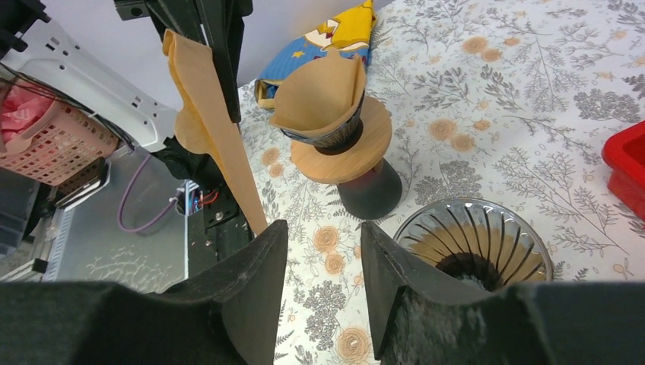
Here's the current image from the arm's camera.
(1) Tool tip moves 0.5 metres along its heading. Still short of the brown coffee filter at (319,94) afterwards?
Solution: No.
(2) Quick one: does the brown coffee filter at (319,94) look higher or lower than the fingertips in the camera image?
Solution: Higher.
